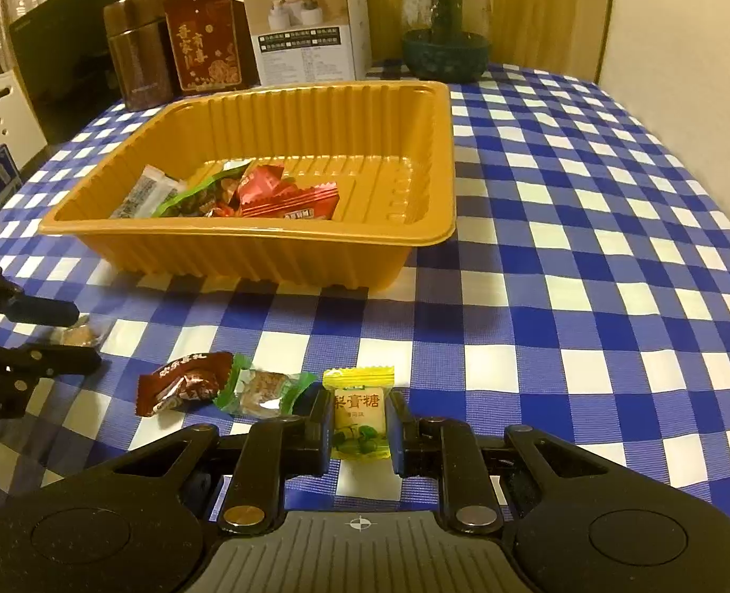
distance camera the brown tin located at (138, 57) 44.5cm.
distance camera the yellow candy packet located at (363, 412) 13.5cm.
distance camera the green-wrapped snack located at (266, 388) 17.6cm.
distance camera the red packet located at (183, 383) 17.7cm.
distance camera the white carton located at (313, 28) 40.9cm.
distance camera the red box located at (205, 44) 45.4cm.
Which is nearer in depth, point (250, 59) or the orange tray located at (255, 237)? The orange tray located at (255, 237).
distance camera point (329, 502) 15.1cm.
